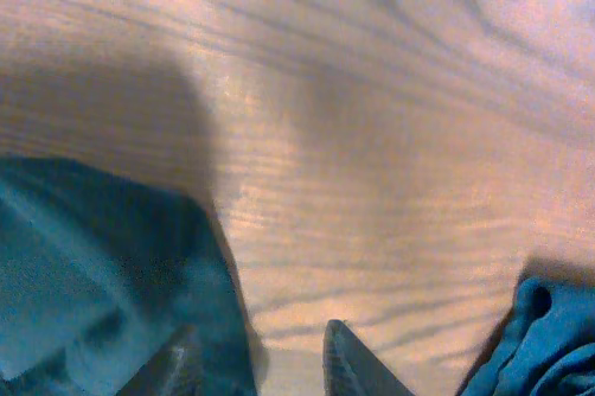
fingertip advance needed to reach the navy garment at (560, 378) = 13.8 cm.
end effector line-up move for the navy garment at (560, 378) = 22.5 cm right and 16.2 cm down.
